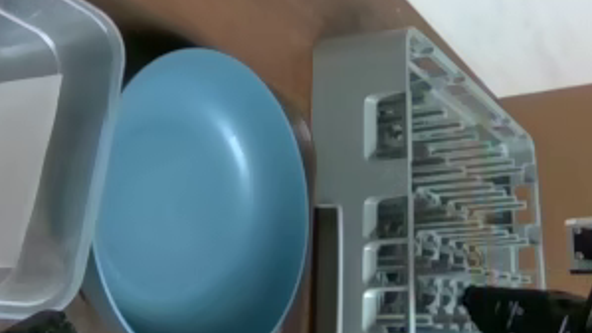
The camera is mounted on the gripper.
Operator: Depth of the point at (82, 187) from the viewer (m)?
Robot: Maybe 0.288 m.
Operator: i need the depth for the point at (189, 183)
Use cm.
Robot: The point at (189, 183) sits about 47.1 cm away.
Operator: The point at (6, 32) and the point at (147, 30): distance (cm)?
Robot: Roughly 15.1 cm.
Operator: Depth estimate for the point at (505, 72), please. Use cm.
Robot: That's 107.3 cm.
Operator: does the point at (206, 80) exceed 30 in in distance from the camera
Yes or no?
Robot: no
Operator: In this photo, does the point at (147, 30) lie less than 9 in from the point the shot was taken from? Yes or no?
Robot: no
